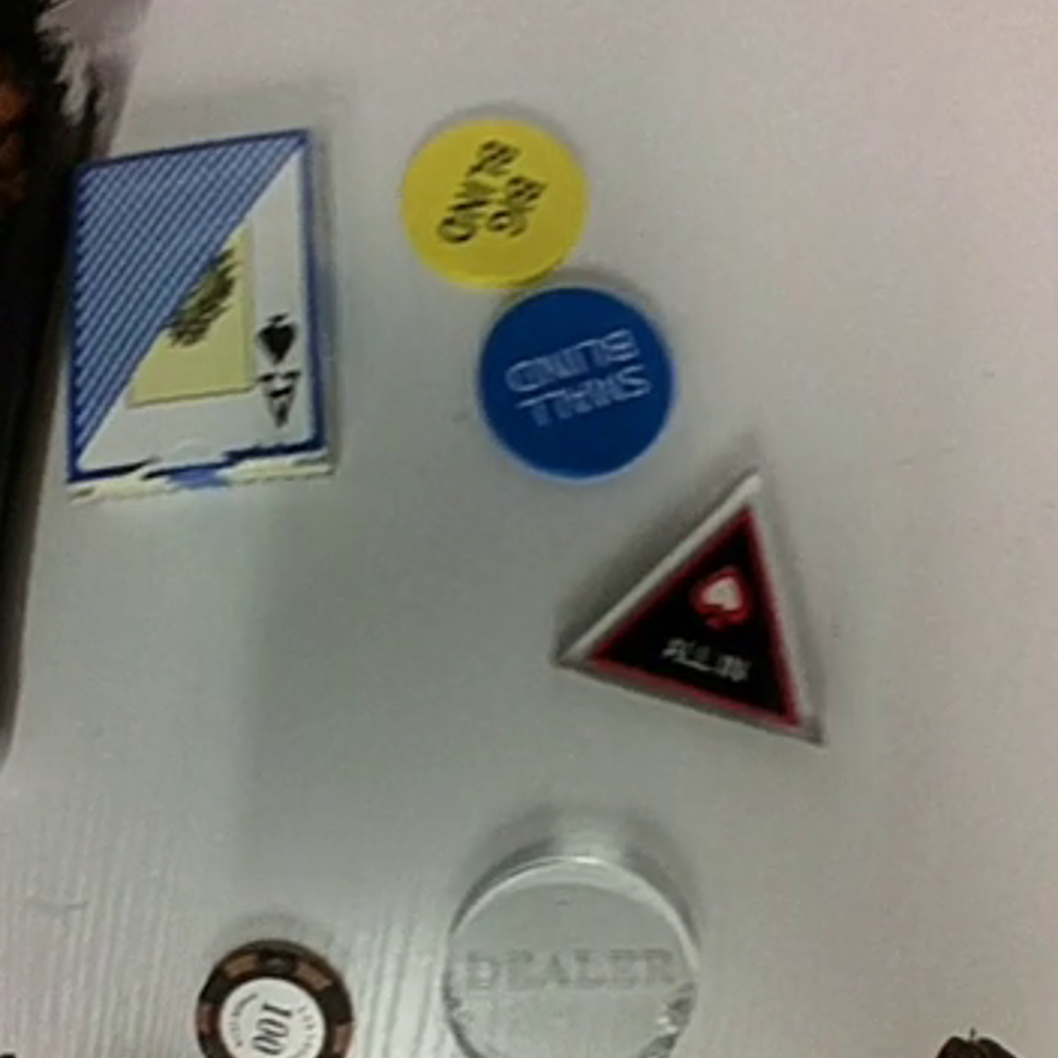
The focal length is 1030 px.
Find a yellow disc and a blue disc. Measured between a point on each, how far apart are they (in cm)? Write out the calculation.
Yellow disc: pixel (491, 193), depth ≈ 26.1 cm
Blue disc: pixel (578, 374), depth ≈ 25.6 cm
Difference in the image plane ≈ 5.6 cm
Depth difference = 26.1 - 25.6 = 0.5 cm
Total distance = √(difference in the image plane² + depth difference²) = √(5.6² + 0.5²) = 5.6 cm
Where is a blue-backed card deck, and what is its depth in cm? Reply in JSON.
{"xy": [196, 368], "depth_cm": 24.0}
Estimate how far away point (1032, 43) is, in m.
0.27
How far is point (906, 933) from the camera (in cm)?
24.8
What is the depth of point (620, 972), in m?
0.24
